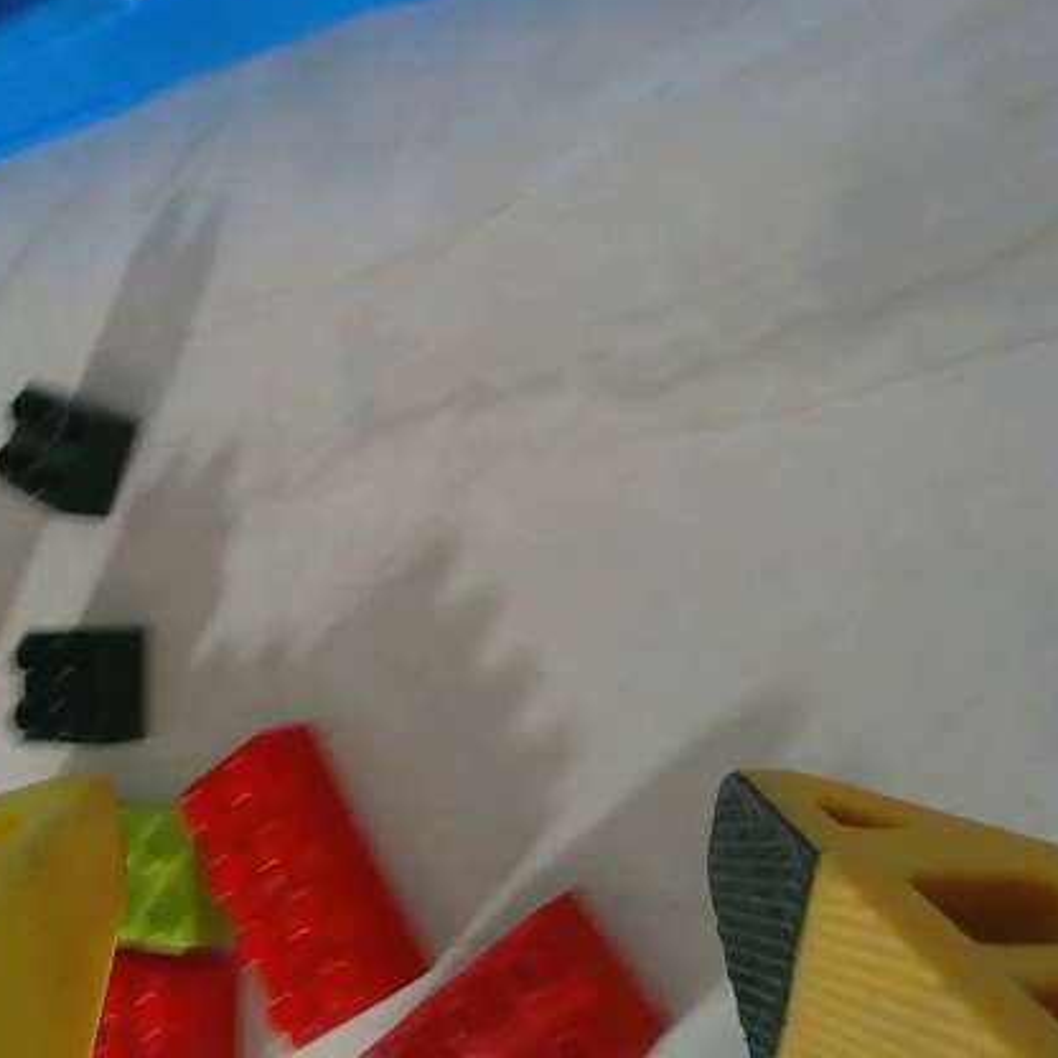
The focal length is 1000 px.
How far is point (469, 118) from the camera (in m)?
0.248
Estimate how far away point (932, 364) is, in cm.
18.7
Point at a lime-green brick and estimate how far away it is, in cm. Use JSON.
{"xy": [169, 916], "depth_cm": 24.1}
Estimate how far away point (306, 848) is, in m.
0.224
